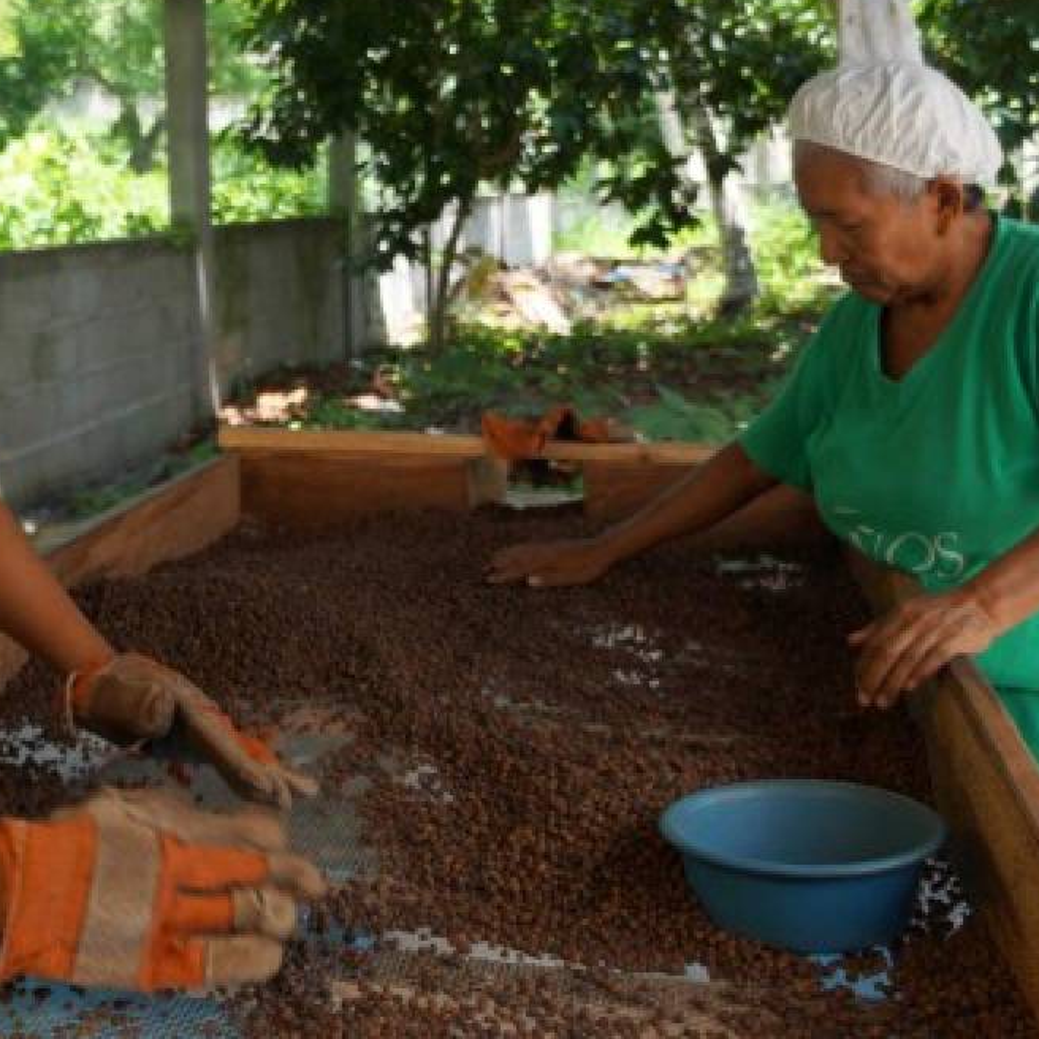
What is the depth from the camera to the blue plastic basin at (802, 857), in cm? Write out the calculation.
Opposite edges: (660, 831), (945, 831)
Actual size parallel to the image plane ~ 26.3 cm
Apparent size = 945 - 660 = 285 px
Focal length ~ 1680 px
Depth = focal length * actual size / apparent size = 1680 * 26.3 / 285 = 155.0 cm
